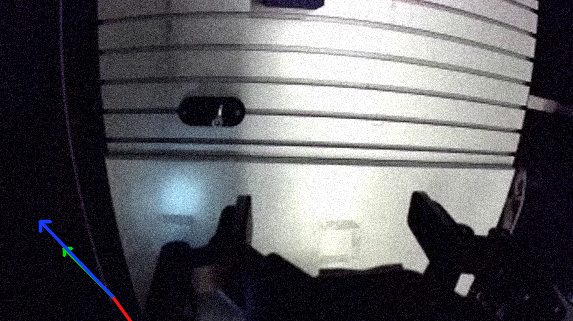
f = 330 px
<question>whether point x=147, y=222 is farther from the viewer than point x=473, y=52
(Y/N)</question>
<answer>Y</answer>
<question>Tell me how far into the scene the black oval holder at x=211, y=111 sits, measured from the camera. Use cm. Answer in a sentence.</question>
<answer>The black oval holder at x=211, y=111 sits about 49.0cm away.</answer>
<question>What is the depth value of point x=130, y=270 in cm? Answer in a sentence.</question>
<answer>I'd say 60.5cm.</answer>
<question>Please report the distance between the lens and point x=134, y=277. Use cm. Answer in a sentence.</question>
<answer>It's roughly 61.3cm from the lens.</answer>
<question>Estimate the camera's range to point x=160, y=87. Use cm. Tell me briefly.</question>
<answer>About 48.4cm.</answer>
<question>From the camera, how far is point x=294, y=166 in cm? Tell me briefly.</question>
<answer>53.5cm.</answer>
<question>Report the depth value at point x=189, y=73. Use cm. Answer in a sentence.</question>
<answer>The depth is 47.8cm.</answer>
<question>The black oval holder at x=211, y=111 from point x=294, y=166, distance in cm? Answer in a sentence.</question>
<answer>I get 16.1cm.</answer>
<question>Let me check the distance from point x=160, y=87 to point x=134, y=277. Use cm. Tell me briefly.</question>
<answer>39.7cm or so.</answer>
